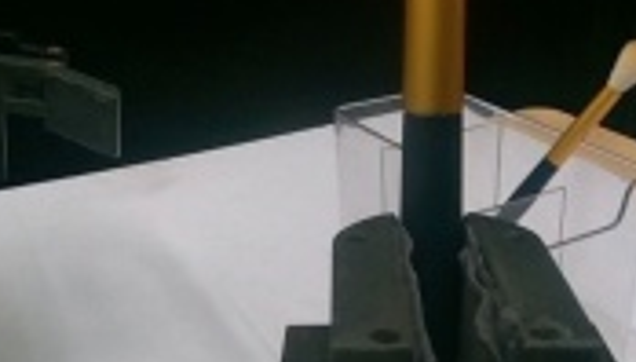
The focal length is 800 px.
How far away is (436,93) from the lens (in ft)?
0.274

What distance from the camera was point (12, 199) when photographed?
1.680 feet

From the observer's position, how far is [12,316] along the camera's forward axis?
0.387 m

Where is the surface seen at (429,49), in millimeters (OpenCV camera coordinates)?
(12, -13, 83)

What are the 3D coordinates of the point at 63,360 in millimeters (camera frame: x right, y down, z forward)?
(-111, 79, 352)

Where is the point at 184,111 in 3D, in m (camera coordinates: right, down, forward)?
(-0.190, -0.098, 1.166)

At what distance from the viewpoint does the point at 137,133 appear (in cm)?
113.9

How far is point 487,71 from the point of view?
1476mm

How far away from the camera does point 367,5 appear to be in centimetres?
127.7

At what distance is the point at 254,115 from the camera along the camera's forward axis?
48.33 inches

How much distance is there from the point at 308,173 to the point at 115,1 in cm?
63.2

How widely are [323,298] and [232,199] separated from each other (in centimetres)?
13.2

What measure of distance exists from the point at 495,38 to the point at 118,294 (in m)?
1.188

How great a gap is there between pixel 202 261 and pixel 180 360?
90 millimetres

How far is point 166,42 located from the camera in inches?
44.01

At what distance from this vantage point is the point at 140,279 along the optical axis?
0.414 meters
